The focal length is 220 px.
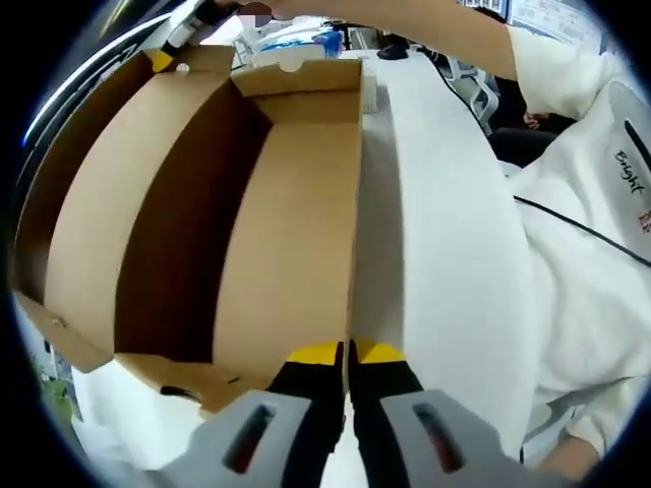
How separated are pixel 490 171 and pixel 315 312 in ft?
0.812

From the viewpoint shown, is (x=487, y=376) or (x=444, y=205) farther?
(x=444, y=205)

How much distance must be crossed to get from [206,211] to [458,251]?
244 millimetres

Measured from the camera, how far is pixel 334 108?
220mm

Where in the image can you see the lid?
[80,203]

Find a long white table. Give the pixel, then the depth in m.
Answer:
[448, 264], 0.164 m

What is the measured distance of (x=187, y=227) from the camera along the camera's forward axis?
0.534 feet

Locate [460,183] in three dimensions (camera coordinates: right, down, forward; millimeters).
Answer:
(127, -67, 196)

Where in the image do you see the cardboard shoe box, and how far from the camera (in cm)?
[253,235], 19.6 cm

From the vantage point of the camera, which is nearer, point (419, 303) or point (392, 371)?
point (392, 371)

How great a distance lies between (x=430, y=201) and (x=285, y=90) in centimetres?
20.1

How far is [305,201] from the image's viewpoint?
8.00 inches

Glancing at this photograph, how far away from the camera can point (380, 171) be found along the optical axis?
0.699 feet

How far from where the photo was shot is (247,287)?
17.7 cm

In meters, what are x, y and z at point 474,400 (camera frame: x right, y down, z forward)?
(0.106, 0.122, 0.112)

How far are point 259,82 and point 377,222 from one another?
0.667 ft

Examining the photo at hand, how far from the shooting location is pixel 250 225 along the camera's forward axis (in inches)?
7.90

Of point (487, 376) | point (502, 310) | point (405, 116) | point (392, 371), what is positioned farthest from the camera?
point (405, 116)

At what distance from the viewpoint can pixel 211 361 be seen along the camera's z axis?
5.99 inches

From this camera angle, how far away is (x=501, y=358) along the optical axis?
0.400 feet
